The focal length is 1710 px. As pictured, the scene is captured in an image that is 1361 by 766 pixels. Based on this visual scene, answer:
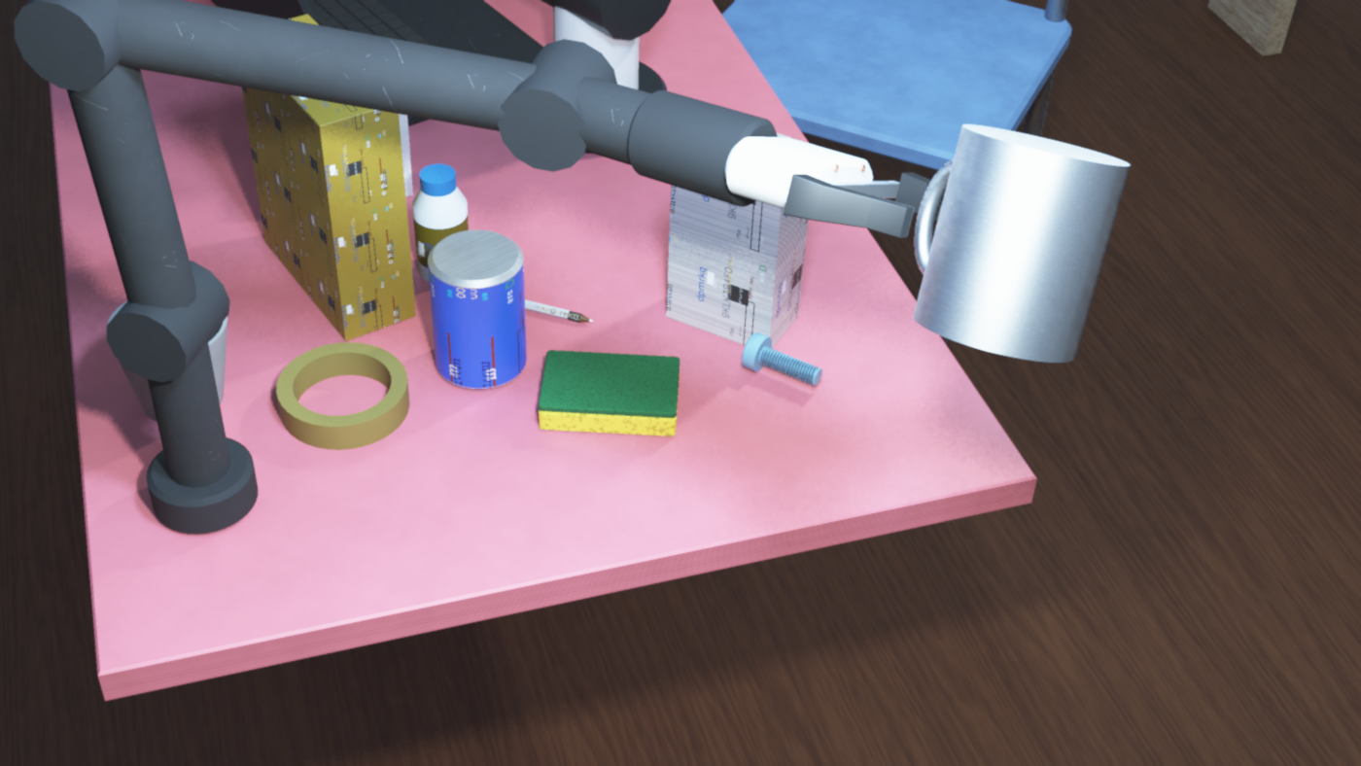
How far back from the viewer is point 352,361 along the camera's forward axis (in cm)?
137.3

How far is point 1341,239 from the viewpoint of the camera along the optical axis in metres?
2.773

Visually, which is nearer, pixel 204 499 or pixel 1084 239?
pixel 1084 239

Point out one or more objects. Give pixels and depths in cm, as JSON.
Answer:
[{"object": "mug", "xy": [1015, 242], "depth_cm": 87.5}, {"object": "bolt", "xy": [777, 361], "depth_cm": 138.5}]

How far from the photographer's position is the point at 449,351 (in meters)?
1.352

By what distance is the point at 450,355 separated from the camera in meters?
1.354

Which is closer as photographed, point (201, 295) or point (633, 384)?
point (201, 295)

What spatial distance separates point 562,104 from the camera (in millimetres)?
1028

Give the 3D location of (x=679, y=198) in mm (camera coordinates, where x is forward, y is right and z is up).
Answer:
(1369, -1, 147)

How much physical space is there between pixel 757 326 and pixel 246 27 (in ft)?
1.751

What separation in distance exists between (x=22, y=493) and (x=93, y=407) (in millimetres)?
986

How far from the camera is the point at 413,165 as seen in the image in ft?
5.298

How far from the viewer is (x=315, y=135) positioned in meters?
1.294

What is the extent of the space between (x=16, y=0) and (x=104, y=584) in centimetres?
235.1

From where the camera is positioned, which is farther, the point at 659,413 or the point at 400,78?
the point at 659,413

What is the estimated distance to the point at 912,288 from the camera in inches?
103.76

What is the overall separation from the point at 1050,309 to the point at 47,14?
588 millimetres

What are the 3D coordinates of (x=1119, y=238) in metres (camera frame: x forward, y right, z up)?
(2.754, 0.706, 0.232)
